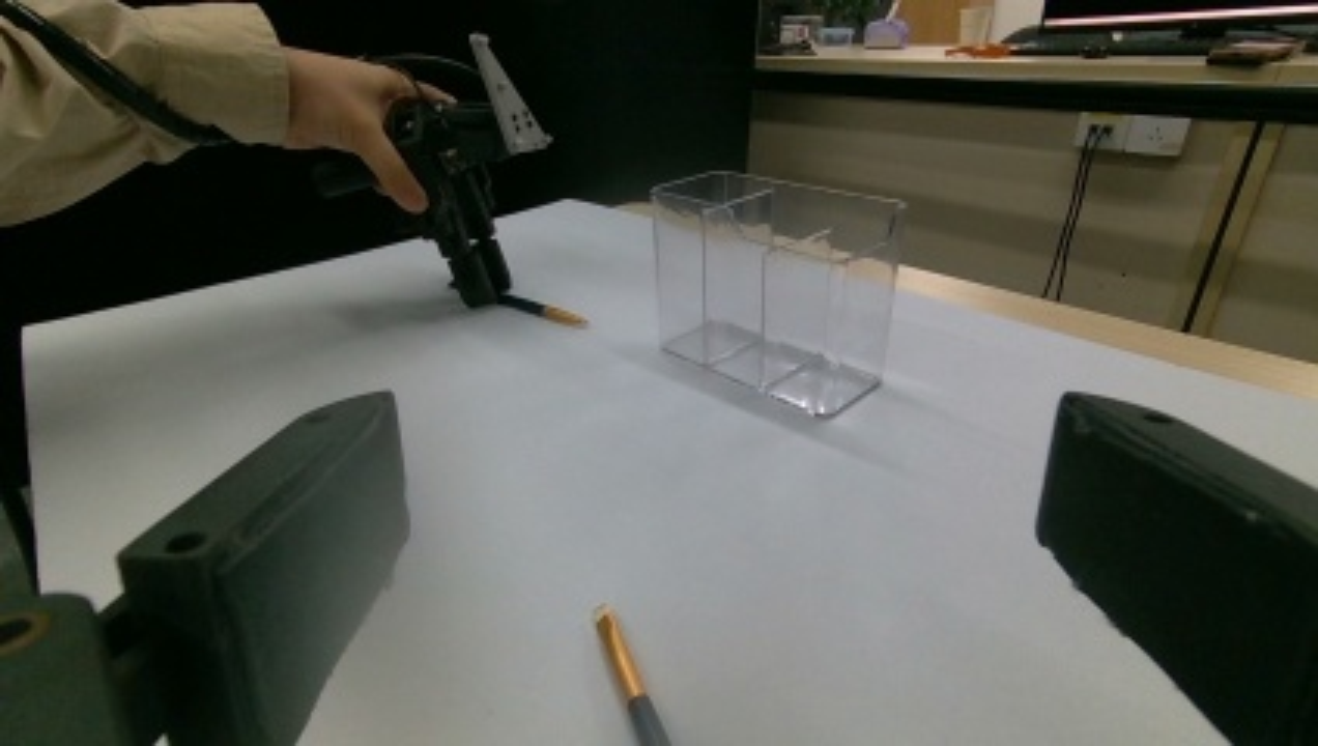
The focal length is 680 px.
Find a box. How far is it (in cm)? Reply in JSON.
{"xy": [775, 250], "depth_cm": 32.5}
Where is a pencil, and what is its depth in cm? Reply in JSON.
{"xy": [529, 306], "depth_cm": 48.7}
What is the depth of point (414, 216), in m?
0.45
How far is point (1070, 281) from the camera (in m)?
1.42
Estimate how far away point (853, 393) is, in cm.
35.5
